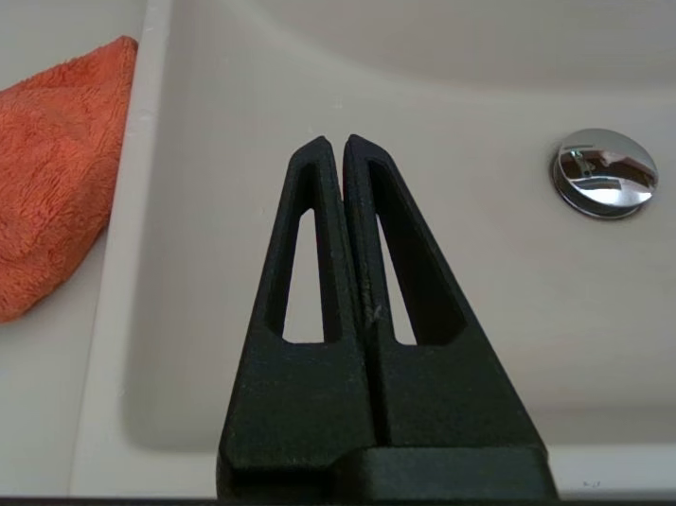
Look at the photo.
Input: What width must the gripper clear to close on the chrome drain plug seen at x=604, y=171? Roughly is fine.
Output: ~7 centimeters
